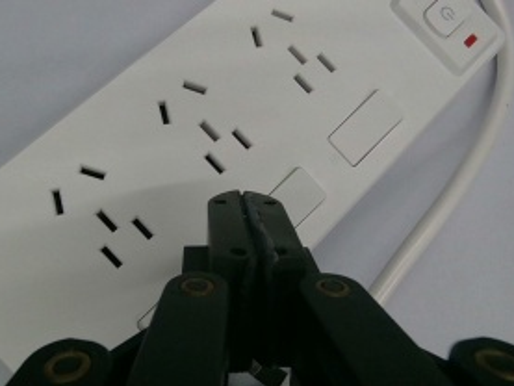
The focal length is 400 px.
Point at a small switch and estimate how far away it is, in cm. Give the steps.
Location: (372, 121)
Edges: (352, 113), (380, 140)
Size in pixels = √((380 − 352)² + (140 − 113)²) = 39 px
Actual size ≈ 1.4 cm
Distance = focal length × actual size / size in pixels = 400 × 1.4 / 39 = 14.4 cm
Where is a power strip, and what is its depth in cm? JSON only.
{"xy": [279, 101], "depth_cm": 13.9}
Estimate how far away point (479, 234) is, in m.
0.172
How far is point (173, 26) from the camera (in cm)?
16.4
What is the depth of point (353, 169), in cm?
14.0
